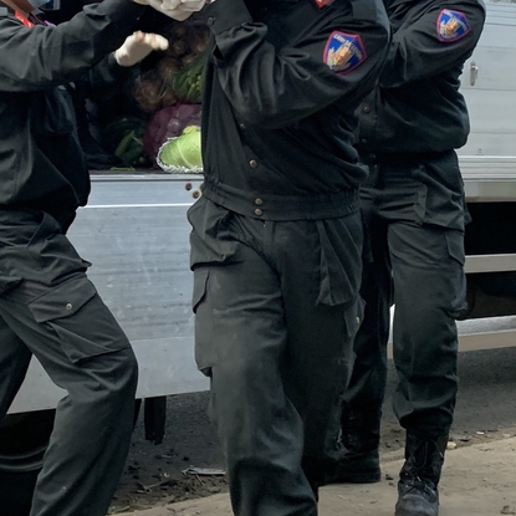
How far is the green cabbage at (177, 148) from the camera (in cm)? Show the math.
Endpoints: (188, 125), (188, 173)
Real size ≈ 18.0 cm
Size in pixels = 173 - 125 = 48 px
Focal length ≈ 1150 px
Distance from the camera = focal length × real size / size in pixels = 1150 × 18.0 / 48 = 431.2 cm
